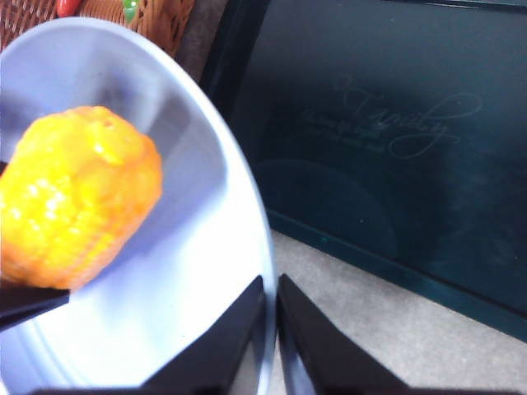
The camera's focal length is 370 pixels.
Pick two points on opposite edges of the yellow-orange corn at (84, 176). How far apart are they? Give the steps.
Physical size ≈ 7.2 cm
Edge pixels: (9, 279), (125, 120)
Apparent size = √((125 − 9)² + (279 − 120)²) = 197 px
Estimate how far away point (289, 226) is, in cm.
23.0
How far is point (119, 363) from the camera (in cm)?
16.6
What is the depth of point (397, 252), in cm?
20.0
